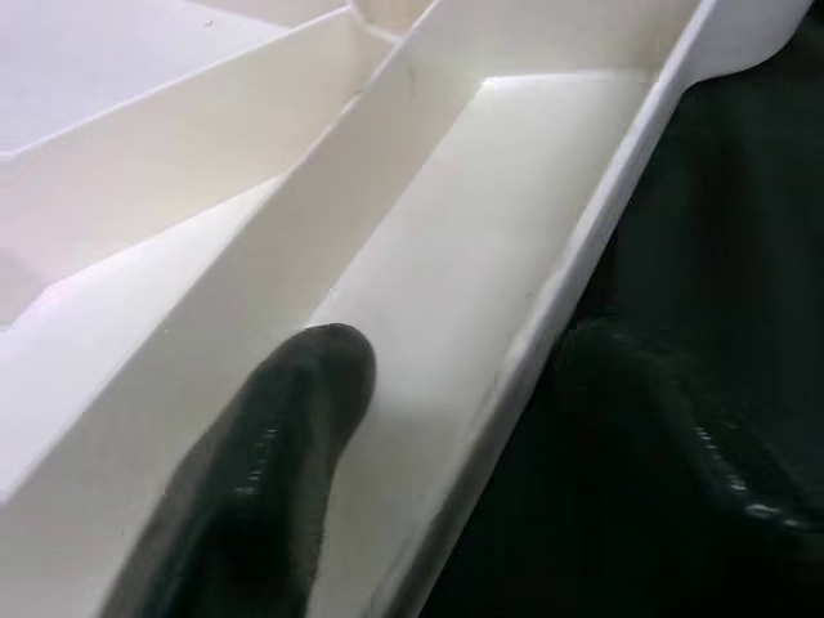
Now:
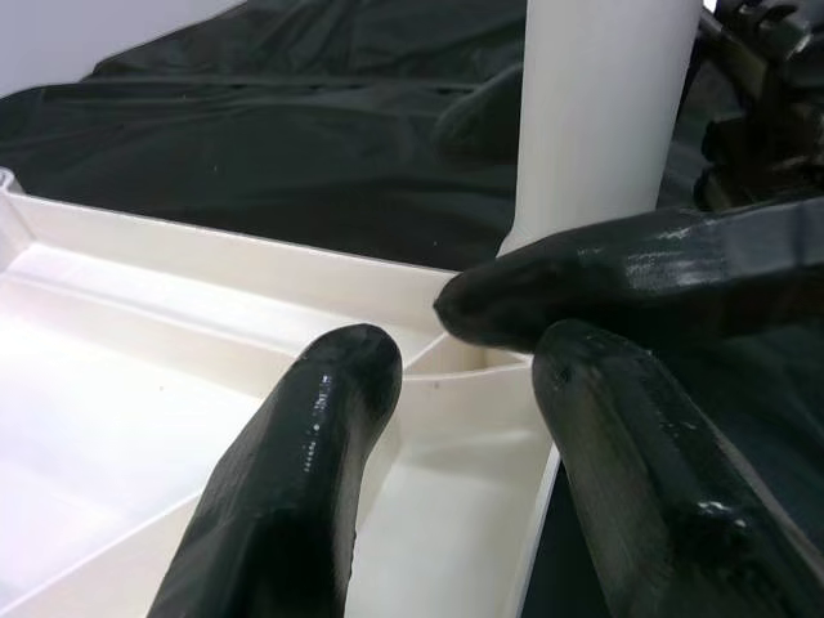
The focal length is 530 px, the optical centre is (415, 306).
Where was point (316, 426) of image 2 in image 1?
on the gripper
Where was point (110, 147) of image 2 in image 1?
out of view
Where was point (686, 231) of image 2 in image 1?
moved
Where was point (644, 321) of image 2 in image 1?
moved
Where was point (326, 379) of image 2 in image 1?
on the gripper
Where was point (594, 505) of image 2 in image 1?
on the gripper
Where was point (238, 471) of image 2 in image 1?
on the gripper
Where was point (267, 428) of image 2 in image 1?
on the gripper
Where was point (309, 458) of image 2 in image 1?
on the gripper
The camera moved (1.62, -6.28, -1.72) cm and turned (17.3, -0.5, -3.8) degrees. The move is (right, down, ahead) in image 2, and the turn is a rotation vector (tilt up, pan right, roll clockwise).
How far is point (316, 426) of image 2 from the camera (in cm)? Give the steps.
In image 1: it moves with the camera, so can't triangulate
Depth by eye ~ 6.5 cm
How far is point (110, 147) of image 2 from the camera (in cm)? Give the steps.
In image 1: out of view, so can't triangulate
Depth by eye ~ 46.0 cm
